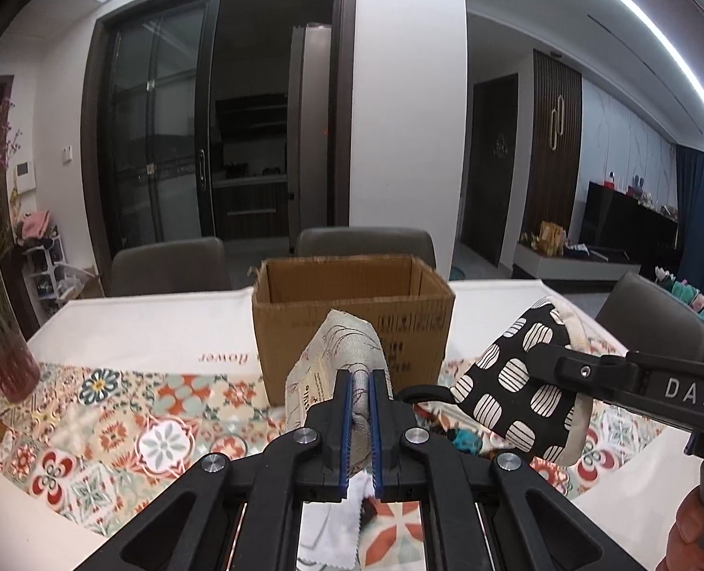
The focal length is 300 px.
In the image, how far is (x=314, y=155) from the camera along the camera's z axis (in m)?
1.52

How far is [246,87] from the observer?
9.088ft

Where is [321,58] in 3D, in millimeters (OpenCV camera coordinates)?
(-172, -1239, 1273)

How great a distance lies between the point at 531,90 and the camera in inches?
76.47

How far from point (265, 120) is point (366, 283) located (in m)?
3.38

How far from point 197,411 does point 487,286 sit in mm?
714

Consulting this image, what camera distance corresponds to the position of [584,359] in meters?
0.10

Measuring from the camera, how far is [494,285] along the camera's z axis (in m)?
0.75

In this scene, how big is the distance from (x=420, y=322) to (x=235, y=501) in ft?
0.98

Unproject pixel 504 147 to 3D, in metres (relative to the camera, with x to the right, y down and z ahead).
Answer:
(1.587, -1.483, 2.621)

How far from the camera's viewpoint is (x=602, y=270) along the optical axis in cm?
226.1

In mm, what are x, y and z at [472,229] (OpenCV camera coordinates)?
(1490, -711, 3474)

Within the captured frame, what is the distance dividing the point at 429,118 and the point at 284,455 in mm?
1580

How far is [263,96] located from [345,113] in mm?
2335

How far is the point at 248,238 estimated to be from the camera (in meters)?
3.37

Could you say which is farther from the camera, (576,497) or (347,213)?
(347,213)

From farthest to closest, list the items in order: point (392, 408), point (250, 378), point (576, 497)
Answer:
point (250, 378)
point (576, 497)
point (392, 408)

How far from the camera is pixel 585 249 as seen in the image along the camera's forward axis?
2.24 metres

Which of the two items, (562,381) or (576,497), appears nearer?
(562,381)

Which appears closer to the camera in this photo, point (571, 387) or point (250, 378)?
point (571, 387)

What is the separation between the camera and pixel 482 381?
153mm

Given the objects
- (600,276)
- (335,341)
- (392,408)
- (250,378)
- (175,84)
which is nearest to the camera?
(392,408)

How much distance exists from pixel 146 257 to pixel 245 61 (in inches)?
129.64
